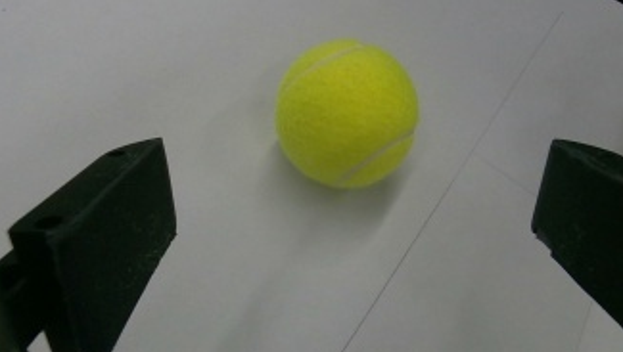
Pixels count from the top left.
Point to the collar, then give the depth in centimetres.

collar not visible

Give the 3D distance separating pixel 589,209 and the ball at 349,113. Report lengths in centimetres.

9.9

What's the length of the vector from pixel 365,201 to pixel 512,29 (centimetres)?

20.3

